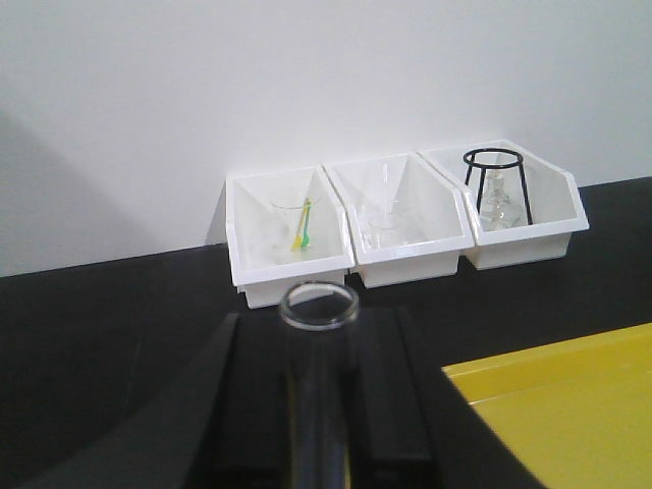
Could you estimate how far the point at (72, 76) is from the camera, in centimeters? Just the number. 70.5
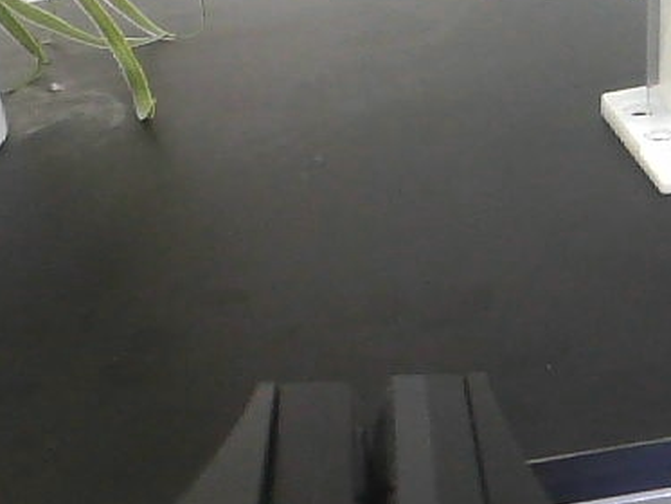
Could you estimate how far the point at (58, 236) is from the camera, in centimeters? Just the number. 50.0
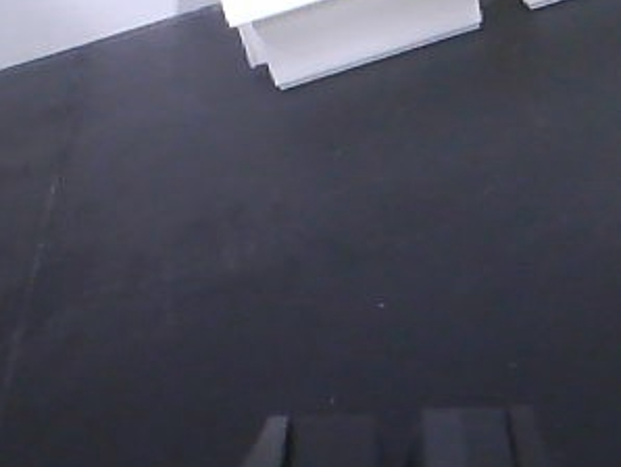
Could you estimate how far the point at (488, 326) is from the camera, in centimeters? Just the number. 38.2
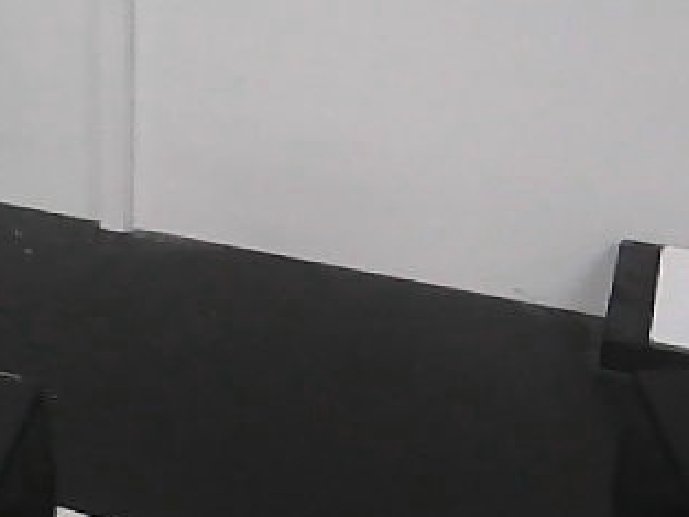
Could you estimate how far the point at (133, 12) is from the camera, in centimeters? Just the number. 91.0
